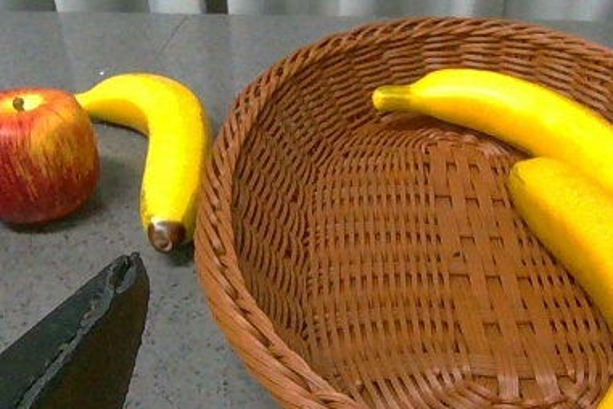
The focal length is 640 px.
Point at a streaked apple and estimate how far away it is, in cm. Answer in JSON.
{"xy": [24, 144], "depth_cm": 32.6}
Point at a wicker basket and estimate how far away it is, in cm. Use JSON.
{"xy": [378, 285], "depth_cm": 30.0}
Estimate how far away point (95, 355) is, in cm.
8.2
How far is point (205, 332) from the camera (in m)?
0.29
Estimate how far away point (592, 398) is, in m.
0.25
